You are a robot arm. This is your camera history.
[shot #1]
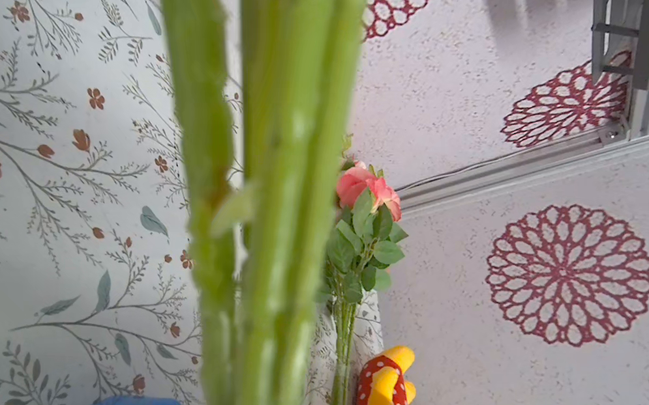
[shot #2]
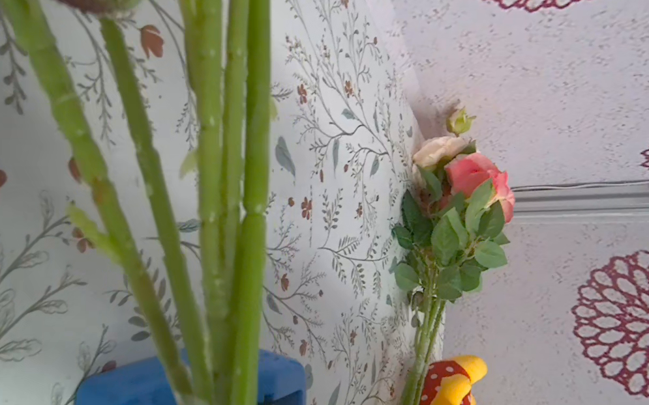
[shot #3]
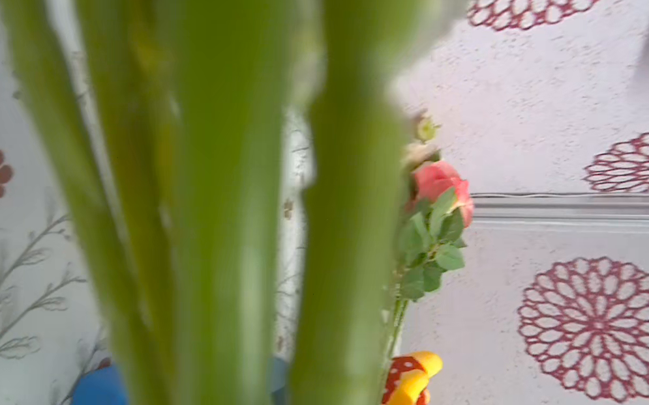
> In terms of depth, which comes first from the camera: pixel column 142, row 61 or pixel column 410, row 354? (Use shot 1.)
pixel column 142, row 61
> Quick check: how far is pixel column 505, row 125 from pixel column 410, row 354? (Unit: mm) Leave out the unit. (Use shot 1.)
356
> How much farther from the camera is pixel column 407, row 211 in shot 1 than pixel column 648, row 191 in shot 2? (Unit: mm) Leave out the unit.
138
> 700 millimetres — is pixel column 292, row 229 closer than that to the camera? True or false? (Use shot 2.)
true
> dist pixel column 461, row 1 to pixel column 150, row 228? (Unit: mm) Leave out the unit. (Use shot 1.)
407
